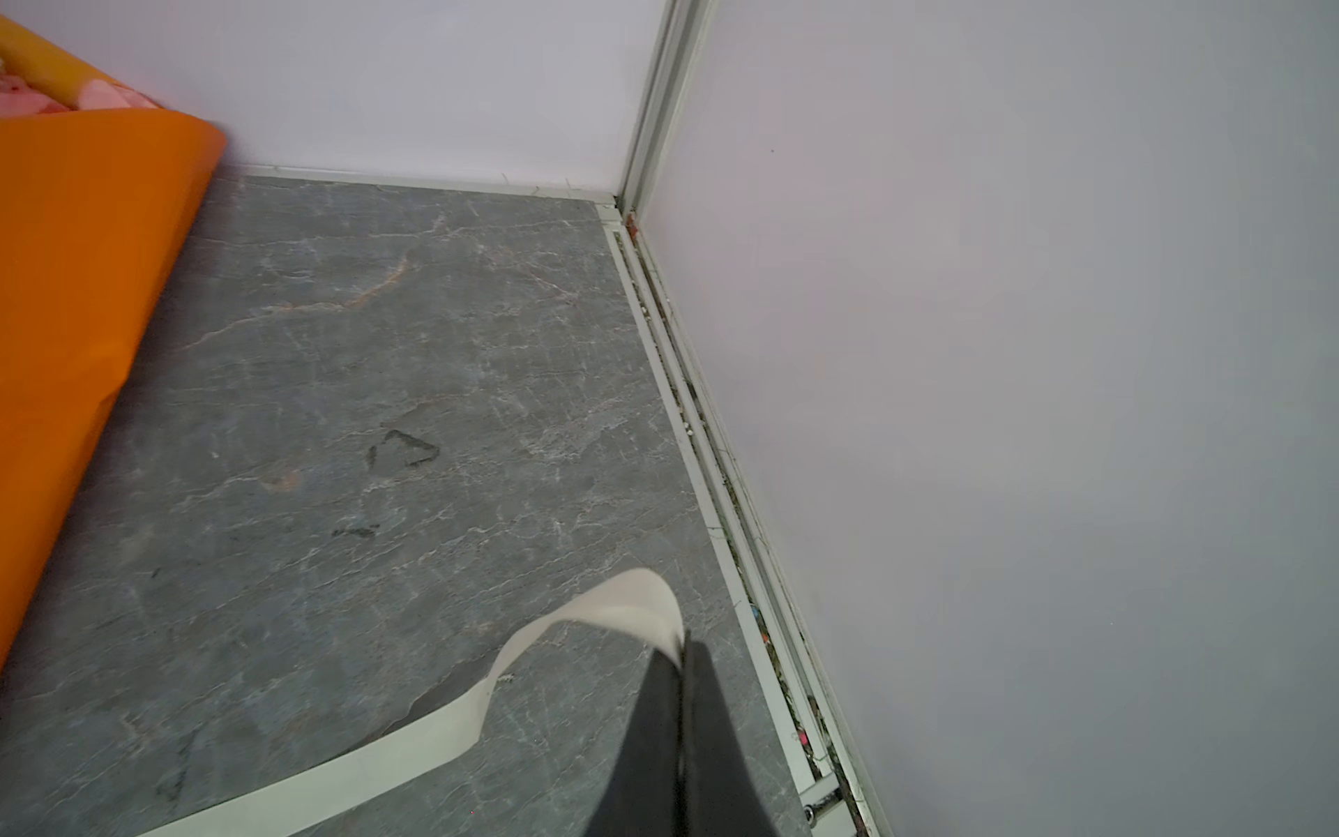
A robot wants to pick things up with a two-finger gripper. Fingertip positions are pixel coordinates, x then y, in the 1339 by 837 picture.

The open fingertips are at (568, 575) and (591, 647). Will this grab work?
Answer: Yes

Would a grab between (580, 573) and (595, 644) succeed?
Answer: Yes

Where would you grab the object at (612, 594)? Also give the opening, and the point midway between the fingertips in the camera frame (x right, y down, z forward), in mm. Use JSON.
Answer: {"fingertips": [[571, 564], [599, 655]], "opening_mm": 65, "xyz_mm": [-69, 144, 352]}

